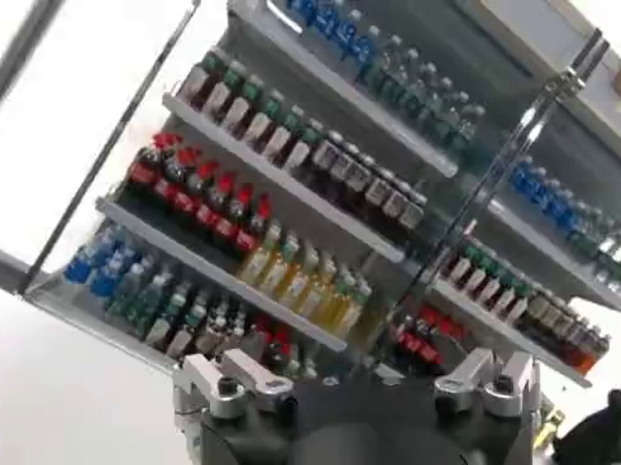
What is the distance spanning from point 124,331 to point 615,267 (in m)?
1.78

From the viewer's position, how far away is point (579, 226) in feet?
5.04

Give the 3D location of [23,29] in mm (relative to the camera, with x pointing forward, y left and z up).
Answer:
(1655, 1106, 783)

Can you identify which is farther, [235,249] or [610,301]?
[610,301]

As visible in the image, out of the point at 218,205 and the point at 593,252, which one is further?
the point at 593,252

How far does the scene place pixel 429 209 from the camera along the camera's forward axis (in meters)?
1.42

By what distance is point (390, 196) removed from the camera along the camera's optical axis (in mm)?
1392

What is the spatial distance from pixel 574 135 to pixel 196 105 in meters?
1.33

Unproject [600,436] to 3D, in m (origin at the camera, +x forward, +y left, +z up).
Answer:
(1.327, -0.962, -0.678)

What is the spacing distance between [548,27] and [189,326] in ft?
4.65

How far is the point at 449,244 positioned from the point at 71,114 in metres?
1.56

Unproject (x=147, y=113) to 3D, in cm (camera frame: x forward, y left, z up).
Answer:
(157.5, 60.4, 44.3)

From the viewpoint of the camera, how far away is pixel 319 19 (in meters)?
1.29

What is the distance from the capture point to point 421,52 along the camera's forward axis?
4.844ft

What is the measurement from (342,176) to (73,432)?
1.07m

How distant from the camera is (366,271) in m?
1.73

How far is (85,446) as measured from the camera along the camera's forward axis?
38.9 cm

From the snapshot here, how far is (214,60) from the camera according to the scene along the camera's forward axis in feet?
4.10

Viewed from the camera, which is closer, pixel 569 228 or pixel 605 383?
pixel 569 228

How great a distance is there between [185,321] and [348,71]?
3.125 feet

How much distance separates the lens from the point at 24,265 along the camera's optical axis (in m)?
1.82

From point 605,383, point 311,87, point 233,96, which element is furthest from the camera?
point 605,383

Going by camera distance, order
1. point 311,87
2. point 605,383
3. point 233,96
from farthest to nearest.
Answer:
point 605,383 → point 311,87 → point 233,96
